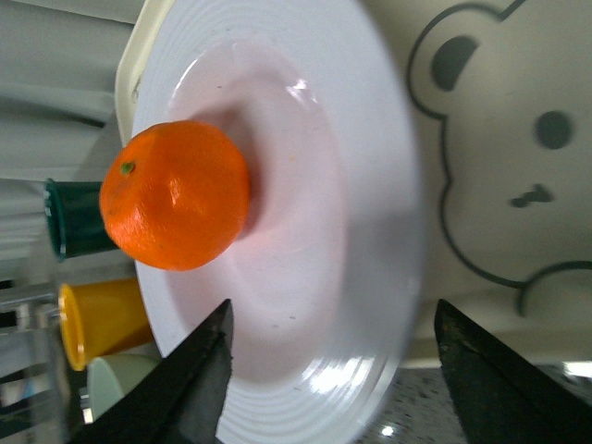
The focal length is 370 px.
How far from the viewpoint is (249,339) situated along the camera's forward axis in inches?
7.81

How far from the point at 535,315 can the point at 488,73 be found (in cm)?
7.0

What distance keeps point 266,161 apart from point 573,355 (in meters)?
0.14

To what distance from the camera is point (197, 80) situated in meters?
0.21

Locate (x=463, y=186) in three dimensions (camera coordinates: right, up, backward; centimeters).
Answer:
(5.2, 1.3, -11.4)

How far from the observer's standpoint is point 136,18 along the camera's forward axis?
274 millimetres

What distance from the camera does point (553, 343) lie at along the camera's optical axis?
10.0 cm

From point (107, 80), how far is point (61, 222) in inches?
5.61

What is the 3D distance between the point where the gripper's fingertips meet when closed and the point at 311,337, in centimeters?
6.4

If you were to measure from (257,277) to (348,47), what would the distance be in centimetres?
12.5

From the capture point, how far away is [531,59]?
0.318 ft

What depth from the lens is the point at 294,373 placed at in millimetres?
160

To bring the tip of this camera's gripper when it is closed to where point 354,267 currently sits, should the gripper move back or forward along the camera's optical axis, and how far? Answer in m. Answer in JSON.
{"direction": "forward", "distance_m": 0.033}

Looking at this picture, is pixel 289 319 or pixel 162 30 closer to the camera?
pixel 289 319

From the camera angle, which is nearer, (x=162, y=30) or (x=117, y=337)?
(x=162, y=30)

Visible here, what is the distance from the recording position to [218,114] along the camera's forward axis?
0.682 feet

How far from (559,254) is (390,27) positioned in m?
0.09

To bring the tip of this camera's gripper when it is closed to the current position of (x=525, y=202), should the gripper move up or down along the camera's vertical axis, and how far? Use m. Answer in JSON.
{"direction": "up", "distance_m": 0.029}

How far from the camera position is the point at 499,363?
7.5cm

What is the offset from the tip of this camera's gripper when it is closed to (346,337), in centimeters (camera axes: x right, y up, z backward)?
(1.1, -1.8, -3.6)

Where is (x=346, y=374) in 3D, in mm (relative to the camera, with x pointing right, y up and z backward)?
(18, -54, -133)

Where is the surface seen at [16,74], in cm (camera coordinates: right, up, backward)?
(-22.6, 12.3, -29.4)

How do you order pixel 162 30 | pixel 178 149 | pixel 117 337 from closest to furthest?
pixel 178 149 < pixel 162 30 < pixel 117 337

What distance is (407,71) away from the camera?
0.12 meters

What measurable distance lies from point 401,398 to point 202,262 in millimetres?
106

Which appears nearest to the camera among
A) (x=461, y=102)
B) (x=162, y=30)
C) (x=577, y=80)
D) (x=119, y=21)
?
(x=577, y=80)

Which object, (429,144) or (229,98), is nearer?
(429,144)
